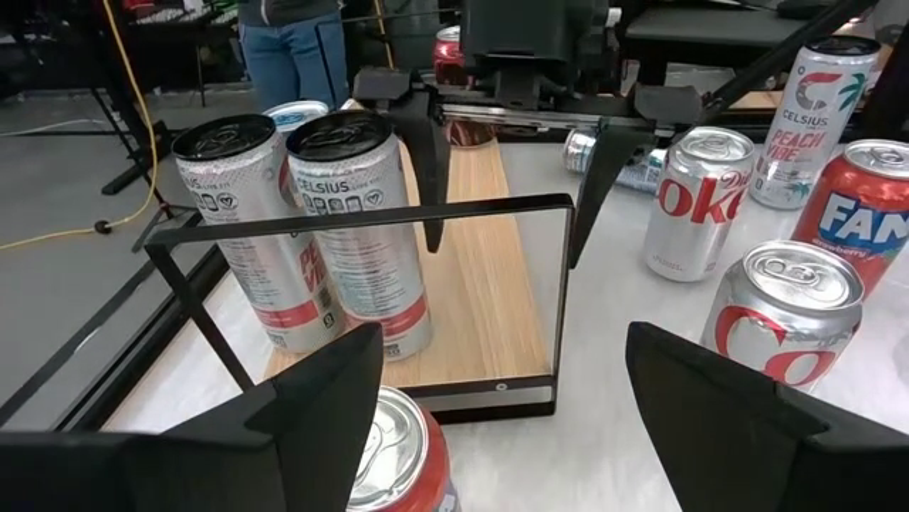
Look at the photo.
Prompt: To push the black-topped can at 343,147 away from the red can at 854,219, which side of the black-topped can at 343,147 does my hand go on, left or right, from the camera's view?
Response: right

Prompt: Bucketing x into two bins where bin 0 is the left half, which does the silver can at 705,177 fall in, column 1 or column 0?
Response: column 1

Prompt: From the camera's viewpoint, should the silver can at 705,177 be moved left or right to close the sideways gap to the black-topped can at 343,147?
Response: left

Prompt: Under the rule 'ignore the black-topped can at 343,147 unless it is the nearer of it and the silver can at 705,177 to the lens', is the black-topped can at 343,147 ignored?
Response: no

